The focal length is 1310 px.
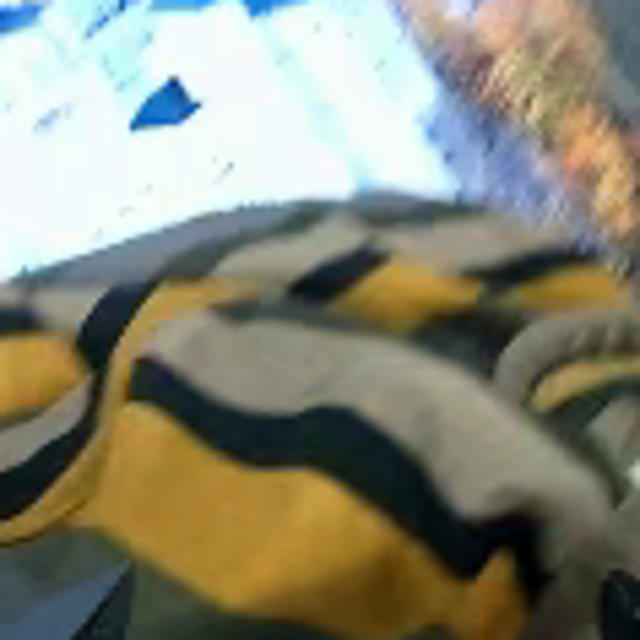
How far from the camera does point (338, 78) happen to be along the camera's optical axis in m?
0.570

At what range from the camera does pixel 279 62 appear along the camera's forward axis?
21.99 inches

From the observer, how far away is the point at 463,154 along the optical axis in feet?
1.927

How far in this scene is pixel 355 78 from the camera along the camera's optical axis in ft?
1.882

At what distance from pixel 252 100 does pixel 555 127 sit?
15.6cm

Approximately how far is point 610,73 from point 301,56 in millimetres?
169

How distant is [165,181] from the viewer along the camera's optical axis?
0.516 m

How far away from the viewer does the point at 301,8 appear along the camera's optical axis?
0.572 meters

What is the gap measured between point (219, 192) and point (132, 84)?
0.179 feet

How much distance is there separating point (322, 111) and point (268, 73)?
0.028m

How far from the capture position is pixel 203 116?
0.533 meters

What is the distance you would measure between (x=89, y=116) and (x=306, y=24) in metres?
0.114

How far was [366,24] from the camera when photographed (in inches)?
23.05

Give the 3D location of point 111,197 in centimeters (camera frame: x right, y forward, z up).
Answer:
(-8.0, 50.3, 4.7)

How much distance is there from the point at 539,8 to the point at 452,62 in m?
0.066

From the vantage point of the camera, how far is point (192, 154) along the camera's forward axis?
526mm

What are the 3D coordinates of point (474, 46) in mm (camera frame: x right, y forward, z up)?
(72, 610, 127)

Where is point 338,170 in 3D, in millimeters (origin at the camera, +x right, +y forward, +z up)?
(8, 555, 63)
